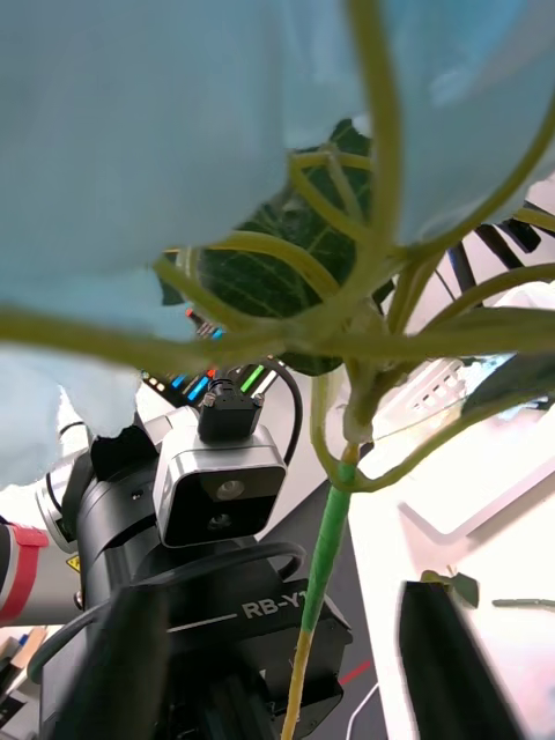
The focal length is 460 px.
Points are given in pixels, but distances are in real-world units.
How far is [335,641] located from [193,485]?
96 millimetres

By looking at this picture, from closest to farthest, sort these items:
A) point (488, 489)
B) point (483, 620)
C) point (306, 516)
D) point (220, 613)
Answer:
point (220, 613), point (483, 620), point (488, 489), point (306, 516)

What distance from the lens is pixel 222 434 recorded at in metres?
0.166

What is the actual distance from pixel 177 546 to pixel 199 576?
0.048 feet

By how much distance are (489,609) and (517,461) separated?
0.211 metres

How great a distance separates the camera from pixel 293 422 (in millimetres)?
2646

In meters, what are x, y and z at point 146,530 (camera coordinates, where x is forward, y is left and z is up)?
(0.203, 0.056, -0.071)

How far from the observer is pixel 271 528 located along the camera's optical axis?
3001 millimetres

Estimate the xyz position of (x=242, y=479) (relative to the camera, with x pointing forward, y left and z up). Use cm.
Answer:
(16.1, 1.0, -3.8)

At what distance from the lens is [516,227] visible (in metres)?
1.009

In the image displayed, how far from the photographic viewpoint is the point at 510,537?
0.591m

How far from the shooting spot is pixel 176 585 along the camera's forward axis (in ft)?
0.549

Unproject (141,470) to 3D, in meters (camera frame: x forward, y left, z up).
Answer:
(0.253, 0.073, -0.055)

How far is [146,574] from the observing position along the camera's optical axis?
0.595 ft

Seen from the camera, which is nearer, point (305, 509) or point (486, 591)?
point (486, 591)

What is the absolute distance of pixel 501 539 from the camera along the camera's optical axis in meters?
0.600

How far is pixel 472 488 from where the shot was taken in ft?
2.263

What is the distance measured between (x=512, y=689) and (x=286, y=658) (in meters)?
0.447

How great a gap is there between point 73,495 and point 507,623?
1.678ft

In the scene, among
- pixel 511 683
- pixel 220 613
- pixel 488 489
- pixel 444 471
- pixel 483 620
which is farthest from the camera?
pixel 444 471

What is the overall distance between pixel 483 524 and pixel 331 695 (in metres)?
0.525

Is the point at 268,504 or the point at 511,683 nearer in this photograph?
the point at 268,504

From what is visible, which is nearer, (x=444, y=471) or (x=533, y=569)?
(x=533, y=569)
